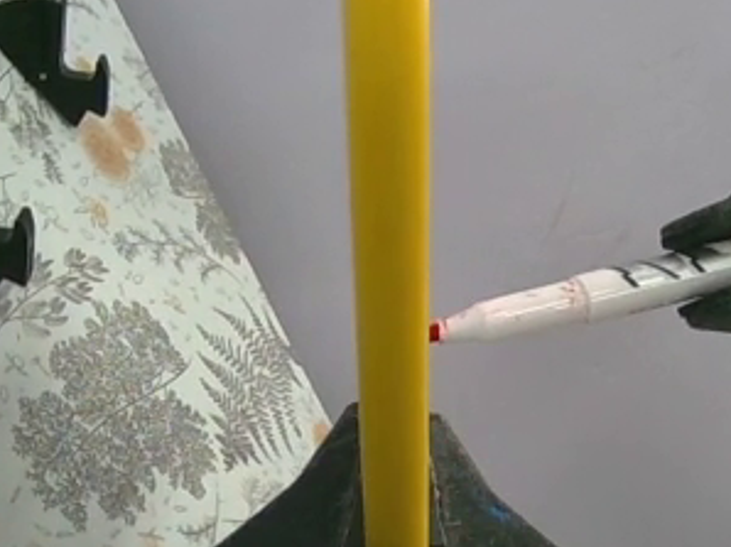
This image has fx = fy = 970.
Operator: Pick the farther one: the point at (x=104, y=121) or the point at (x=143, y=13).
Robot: point at (x=143, y=13)
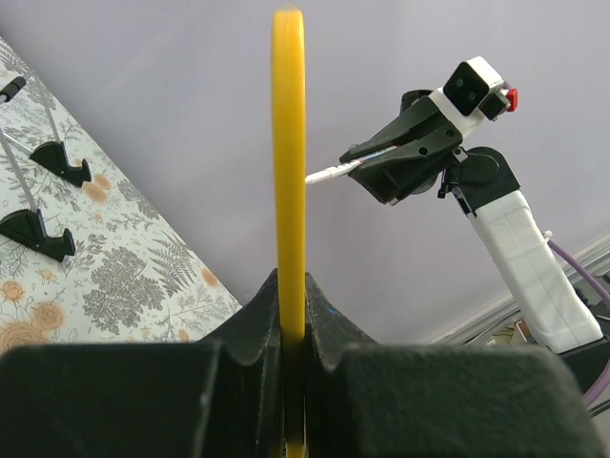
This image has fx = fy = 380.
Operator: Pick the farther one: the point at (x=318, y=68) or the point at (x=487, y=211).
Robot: point at (x=318, y=68)
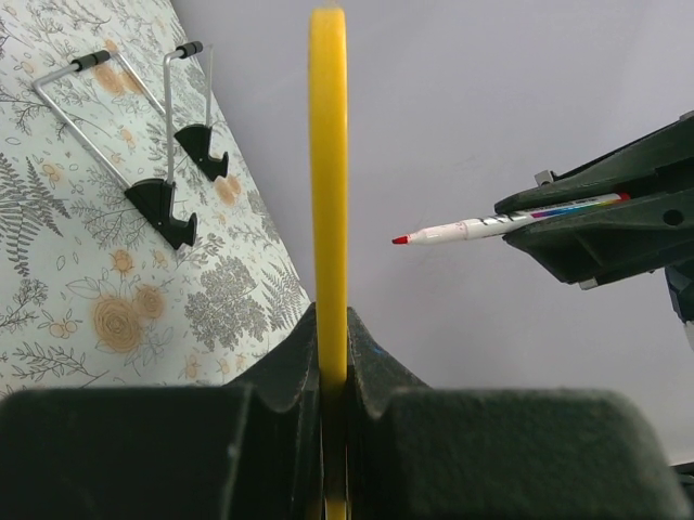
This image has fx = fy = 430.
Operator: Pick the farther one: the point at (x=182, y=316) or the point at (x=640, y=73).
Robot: point at (x=640, y=73)
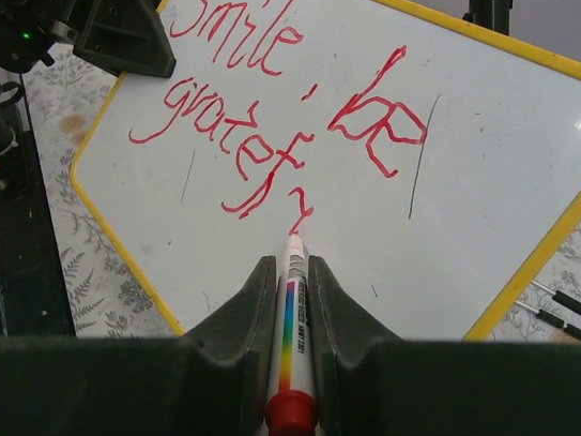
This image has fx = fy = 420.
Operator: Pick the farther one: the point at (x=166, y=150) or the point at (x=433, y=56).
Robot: point at (x=166, y=150)
